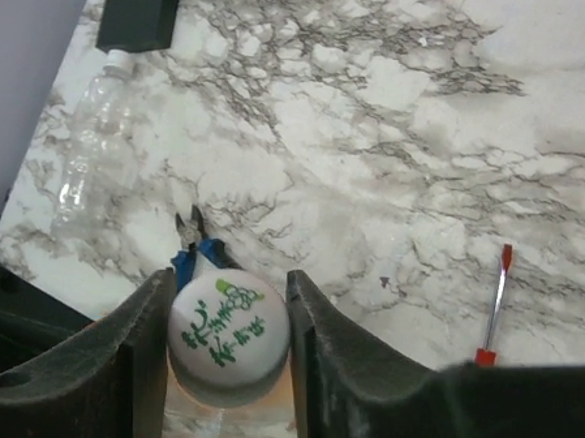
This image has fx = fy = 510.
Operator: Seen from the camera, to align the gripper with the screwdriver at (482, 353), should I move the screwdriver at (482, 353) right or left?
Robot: left
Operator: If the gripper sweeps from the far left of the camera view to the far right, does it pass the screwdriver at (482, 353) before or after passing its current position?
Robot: after
